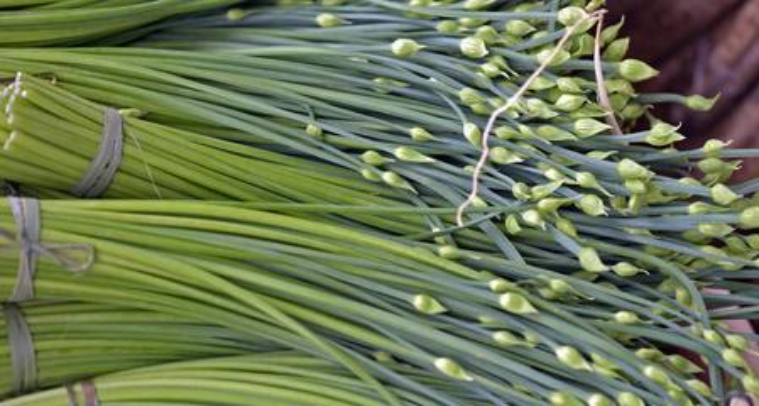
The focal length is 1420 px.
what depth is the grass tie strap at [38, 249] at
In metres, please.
Approx. 0.685 m
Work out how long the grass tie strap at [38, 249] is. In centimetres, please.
Approx. 4.8 cm
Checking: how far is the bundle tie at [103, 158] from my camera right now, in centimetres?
Approx. 73.1 cm
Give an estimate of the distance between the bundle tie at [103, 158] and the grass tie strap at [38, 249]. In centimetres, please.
Approx. 6.8 cm
